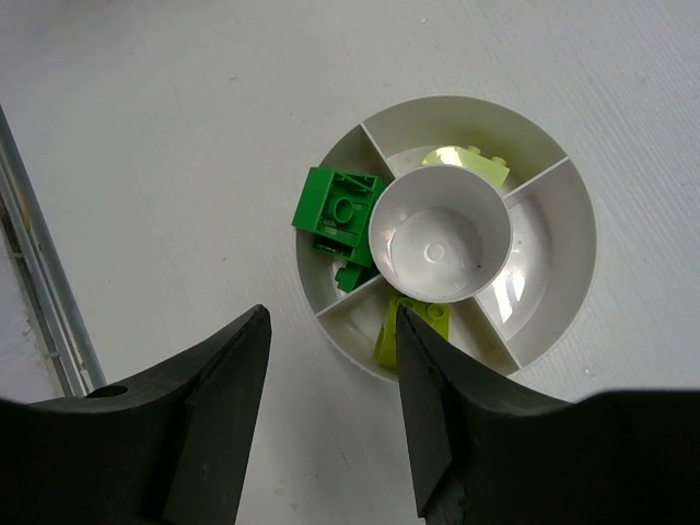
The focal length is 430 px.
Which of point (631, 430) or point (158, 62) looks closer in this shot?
point (631, 430)

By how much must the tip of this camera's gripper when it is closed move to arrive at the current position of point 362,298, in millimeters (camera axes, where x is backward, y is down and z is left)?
(-81, -1, -13)

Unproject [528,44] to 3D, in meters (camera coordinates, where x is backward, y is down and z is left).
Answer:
(-0.300, -0.159, -0.126)

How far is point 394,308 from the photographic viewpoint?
219mm

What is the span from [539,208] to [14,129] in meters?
0.436

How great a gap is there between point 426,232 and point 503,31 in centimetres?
16.0

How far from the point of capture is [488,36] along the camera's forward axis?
0.306 metres

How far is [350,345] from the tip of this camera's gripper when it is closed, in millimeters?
85

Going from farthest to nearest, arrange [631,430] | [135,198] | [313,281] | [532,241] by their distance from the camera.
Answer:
[135,198] → [532,241] → [313,281] → [631,430]

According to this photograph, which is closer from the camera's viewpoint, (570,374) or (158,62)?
(570,374)

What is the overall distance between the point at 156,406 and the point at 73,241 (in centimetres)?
35.8

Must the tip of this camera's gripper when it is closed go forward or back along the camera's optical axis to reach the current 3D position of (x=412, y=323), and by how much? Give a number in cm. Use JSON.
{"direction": "back", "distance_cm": 2.2}

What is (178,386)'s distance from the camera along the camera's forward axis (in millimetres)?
79

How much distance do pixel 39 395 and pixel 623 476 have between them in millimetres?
427

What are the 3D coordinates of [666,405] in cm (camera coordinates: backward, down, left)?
(-3.4, 1.1, -2.5)

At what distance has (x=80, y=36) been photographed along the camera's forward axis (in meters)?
0.368

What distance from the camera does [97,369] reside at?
13.67 inches

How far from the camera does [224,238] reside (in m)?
0.332

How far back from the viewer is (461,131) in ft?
0.784

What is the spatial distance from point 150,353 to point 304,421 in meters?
0.135

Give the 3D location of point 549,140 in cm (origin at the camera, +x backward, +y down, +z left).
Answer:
(-20.5, -6.2, -9.6)

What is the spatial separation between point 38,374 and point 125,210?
15.3cm

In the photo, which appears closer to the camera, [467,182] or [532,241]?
[467,182]

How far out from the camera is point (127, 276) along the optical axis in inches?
13.60

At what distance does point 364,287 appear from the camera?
0.707 ft

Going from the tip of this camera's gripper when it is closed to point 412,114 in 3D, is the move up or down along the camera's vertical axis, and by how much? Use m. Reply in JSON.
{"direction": "up", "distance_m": 0.099}

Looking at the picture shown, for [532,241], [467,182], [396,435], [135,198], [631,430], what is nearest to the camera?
[631,430]
